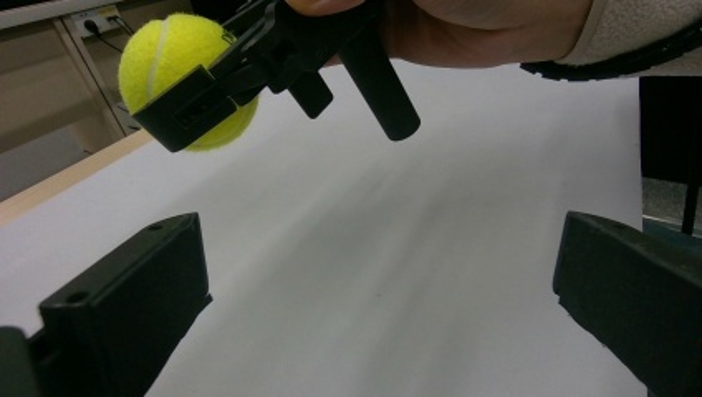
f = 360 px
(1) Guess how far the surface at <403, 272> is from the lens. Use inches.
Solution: 10.0 in
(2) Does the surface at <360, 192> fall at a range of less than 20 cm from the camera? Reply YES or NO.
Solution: NO
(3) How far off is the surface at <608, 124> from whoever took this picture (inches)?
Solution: 15.3 in
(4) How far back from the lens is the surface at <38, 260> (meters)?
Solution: 0.293 m
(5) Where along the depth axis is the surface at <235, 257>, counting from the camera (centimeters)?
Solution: 27.7 cm
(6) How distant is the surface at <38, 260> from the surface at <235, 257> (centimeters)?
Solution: 16.9 cm
